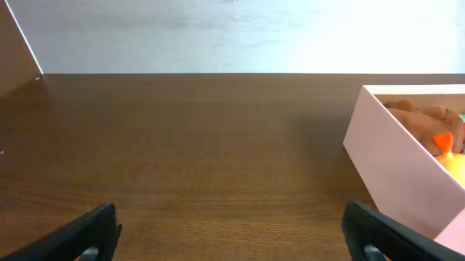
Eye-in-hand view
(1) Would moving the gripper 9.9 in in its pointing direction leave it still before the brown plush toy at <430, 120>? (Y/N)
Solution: N
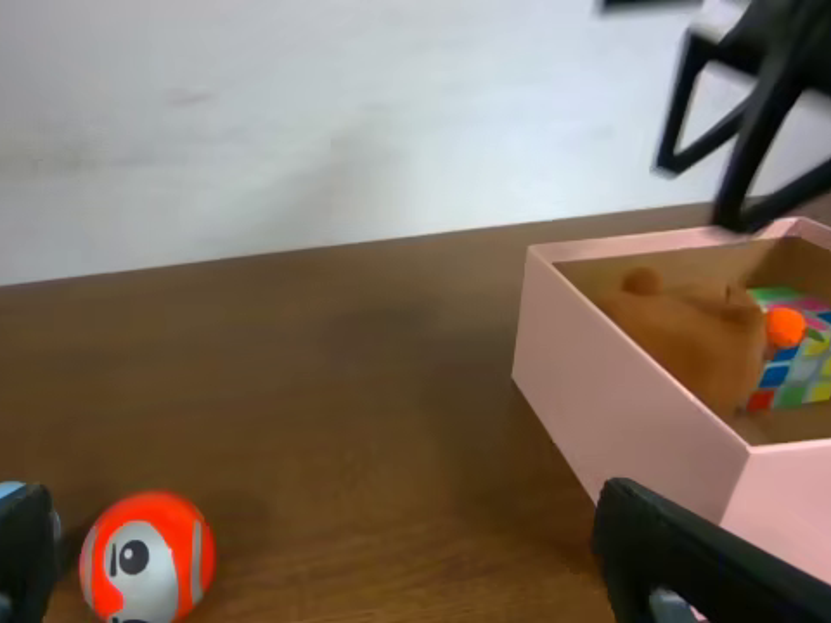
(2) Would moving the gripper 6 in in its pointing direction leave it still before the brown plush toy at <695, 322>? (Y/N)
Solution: Y
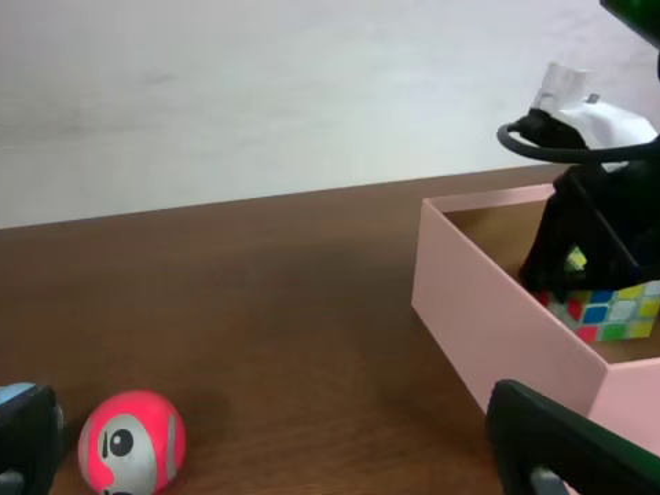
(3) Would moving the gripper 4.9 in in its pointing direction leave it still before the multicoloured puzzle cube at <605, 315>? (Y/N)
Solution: Y
